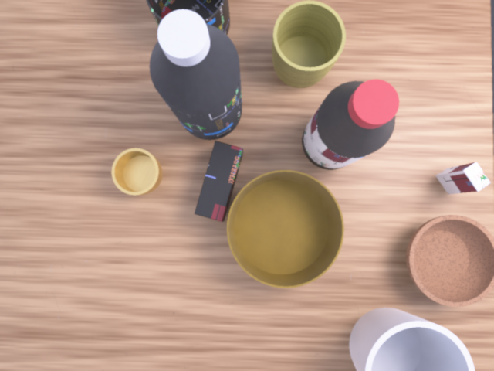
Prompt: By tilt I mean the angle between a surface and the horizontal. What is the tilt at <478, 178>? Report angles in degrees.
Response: 0

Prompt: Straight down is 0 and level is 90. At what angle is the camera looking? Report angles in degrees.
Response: 4

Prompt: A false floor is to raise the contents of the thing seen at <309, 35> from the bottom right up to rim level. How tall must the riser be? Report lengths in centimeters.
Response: 5.6

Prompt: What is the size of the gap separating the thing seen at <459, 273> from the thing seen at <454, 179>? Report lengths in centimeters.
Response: 2.1

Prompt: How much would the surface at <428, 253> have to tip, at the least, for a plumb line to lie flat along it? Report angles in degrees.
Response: 90

